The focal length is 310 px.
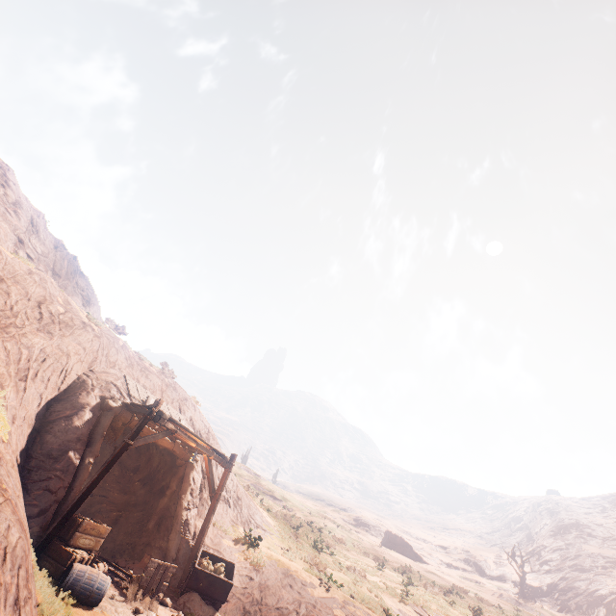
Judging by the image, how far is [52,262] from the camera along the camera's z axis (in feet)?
117

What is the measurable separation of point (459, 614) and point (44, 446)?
85.3ft

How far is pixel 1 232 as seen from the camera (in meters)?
27.8

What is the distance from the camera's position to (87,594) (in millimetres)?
7387

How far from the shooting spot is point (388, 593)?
62.6ft

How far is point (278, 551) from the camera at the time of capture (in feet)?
51.1

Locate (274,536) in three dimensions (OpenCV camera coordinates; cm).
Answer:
(-183, 1257, 1694)

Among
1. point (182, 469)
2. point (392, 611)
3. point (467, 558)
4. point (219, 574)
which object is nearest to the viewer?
point (219, 574)

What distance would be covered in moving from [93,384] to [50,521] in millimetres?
4439

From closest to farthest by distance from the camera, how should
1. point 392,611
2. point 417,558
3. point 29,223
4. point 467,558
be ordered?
1. point 392,611
2. point 29,223
3. point 417,558
4. point 467,558

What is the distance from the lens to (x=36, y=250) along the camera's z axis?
33125mm

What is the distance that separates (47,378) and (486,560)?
7326 cm

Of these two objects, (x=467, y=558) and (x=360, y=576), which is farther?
(x=467, y=558)

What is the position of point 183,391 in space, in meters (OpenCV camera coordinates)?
(-7.42, 4.96, 18.34)

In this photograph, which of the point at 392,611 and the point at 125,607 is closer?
the point at 125,607

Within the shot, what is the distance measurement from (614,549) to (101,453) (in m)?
76.2

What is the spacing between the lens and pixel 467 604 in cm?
2545

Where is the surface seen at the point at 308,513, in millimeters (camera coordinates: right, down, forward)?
(67, 28543, 42781)

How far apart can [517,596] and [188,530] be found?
5712cm

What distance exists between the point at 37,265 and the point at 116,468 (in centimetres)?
2845

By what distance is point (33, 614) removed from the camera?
16.0 feet

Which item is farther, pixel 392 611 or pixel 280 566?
pixel 392 611

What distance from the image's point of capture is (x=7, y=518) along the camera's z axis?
4.99 m
